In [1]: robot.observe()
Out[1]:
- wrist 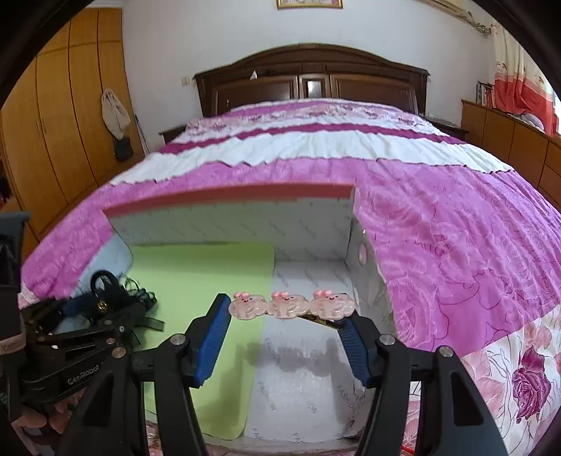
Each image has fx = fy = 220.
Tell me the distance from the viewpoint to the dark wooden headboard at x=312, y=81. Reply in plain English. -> 1331 mm.
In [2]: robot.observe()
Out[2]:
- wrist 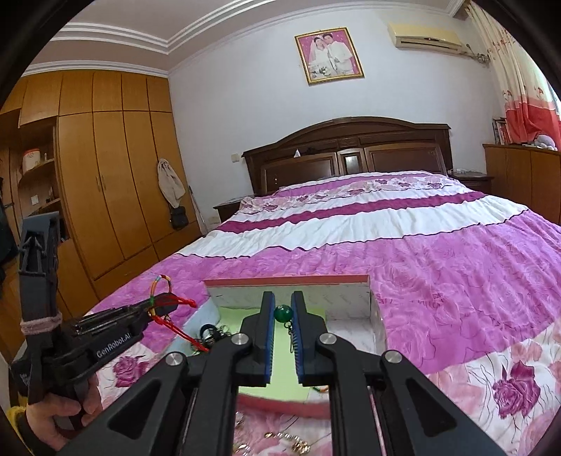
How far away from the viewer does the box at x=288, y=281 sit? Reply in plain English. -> Looks like 296 mm.
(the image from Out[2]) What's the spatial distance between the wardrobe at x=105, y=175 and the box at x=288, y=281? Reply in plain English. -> Close to 2007 mm.
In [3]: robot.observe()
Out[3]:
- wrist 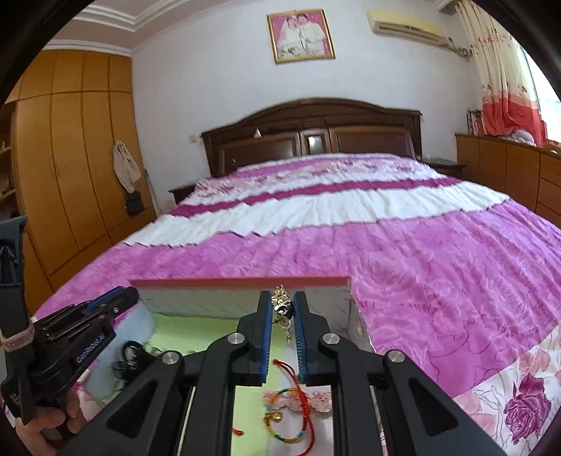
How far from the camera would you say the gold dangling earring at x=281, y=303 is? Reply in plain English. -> Close to 114 mm.
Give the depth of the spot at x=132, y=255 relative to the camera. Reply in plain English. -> The camera is 507 mm from the spot at x=132, y=255.
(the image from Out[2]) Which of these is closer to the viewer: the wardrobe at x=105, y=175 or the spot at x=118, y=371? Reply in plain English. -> Looks like the spot at x=118, y=371.
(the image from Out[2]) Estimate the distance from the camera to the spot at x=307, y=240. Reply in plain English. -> It's 636 mm away.
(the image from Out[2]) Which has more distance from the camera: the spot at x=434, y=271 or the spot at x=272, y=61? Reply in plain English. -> It would be the spot at x=272, y=61.
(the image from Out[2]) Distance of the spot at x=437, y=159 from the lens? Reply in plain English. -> Looks like 1401 mm.
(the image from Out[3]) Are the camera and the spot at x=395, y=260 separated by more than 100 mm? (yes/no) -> Yes.
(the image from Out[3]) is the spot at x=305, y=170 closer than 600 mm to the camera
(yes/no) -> No.
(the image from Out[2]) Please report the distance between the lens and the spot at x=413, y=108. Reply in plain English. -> About 1402 mm from the camera.
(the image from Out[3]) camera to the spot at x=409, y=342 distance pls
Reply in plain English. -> I'd say 174 mm.
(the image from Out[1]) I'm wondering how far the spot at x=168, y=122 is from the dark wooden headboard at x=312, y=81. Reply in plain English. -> Best guess: 1443 mm.
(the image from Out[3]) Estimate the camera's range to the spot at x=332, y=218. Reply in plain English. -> 515 mm from the camera.
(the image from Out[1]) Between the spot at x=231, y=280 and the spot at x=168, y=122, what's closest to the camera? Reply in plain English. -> Should be the spot at x=231, y=280.
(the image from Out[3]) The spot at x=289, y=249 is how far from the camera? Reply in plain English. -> Somewhere near 401 mm.
